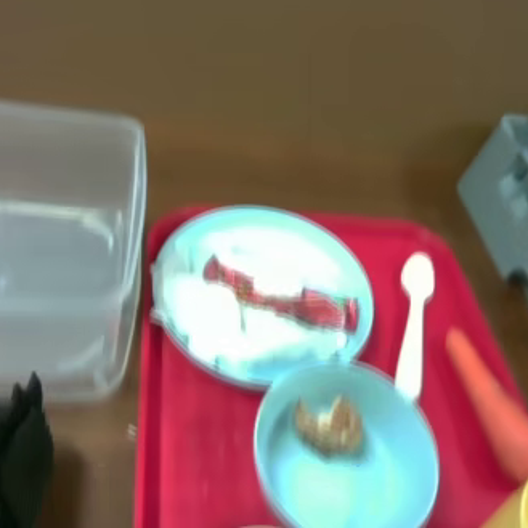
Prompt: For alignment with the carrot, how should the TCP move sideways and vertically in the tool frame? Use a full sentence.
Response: Aligning the claw with the carrot in the gripper's own frame takes 0.158 metres right and 0.222 metres down.

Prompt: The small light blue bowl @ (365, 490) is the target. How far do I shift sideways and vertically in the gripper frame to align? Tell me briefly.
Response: The gripper should go 0.045 metres right and 0.234 metres down.

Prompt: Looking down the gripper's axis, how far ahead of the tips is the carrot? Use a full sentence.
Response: Depth-wise, along the approach, the carrot lies in front of the fingers by 0.208 metres.

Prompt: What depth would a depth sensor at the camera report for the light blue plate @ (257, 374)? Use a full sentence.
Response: The camera depth at the light blue plate @ (257, 374) is 0.381 metres.

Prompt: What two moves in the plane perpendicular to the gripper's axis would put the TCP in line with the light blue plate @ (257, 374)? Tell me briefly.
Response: The gripper should go 0.030 metres left and 0.184 metres down.

